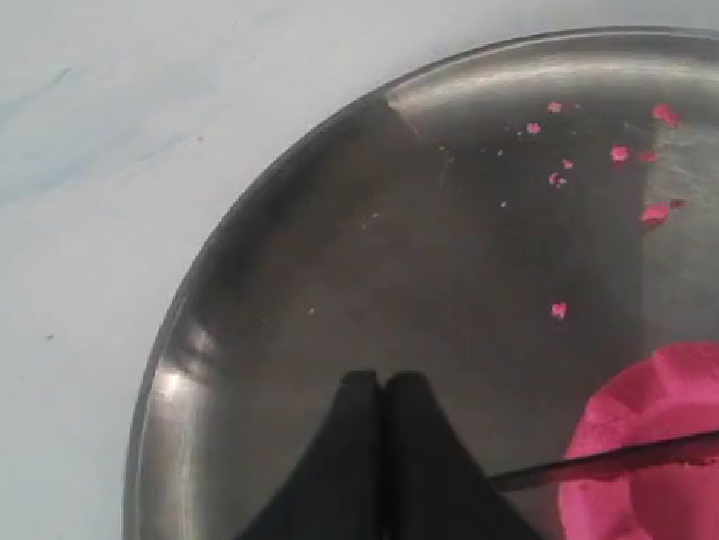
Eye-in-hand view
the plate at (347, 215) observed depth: 0.236 metres
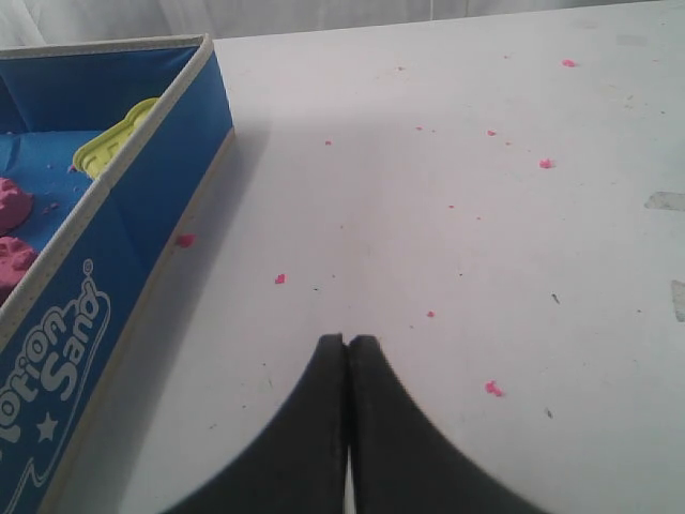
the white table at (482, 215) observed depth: 0.339 metres
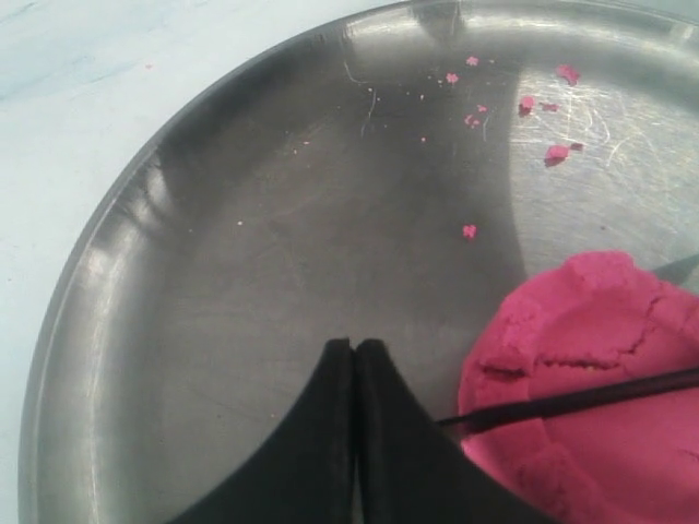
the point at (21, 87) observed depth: 0.208 metres
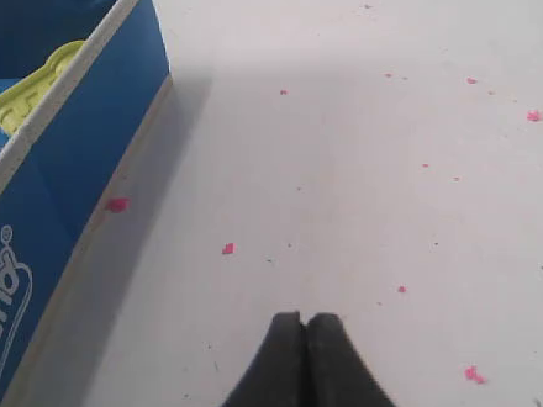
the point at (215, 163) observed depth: 0.365 metres
